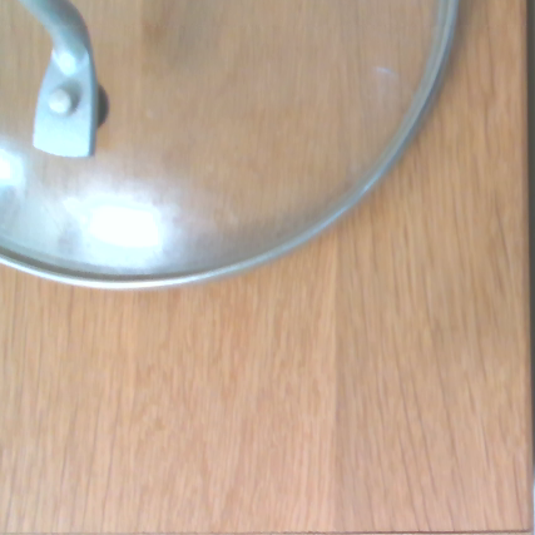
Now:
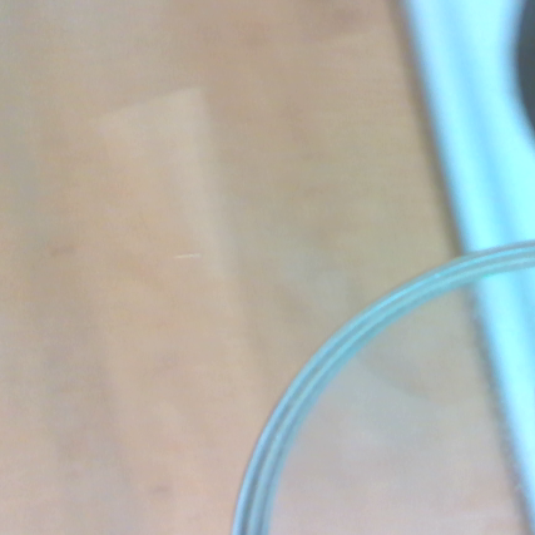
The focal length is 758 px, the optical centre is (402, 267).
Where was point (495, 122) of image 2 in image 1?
out of view
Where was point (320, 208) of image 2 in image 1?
out of view
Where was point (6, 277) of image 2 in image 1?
out of view
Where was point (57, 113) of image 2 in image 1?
out of view
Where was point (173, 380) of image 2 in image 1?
out of view
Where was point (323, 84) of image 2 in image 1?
out of view
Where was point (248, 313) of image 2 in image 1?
out of view
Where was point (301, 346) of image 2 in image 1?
out of view
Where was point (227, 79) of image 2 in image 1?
out of view
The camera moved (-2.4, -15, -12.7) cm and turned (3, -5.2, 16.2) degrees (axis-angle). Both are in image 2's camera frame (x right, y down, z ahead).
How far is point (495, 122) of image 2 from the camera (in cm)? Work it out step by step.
Match in image 1: out of view, so can't triangulate
Depth ≈ 35.4 cm
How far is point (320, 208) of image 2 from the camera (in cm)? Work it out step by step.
Match in image 1: out of view, so can't triangulate
Depth ≈ 35.8 cm
